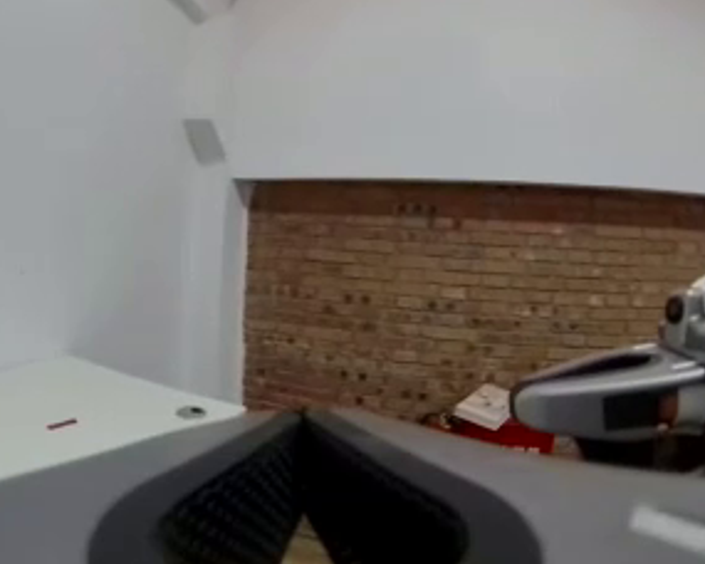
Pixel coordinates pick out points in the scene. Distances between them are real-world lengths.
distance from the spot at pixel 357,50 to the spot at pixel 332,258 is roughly 0.93 m
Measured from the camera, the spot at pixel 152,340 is 1.33 m away.
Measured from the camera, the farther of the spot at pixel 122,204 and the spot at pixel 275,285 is the spot at pixel 275,285.
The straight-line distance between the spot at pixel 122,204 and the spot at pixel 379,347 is 1.21 m.
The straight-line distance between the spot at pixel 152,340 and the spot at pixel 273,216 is 0.79 m.
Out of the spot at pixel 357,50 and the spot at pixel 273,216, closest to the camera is the spot at pixel 357,50.
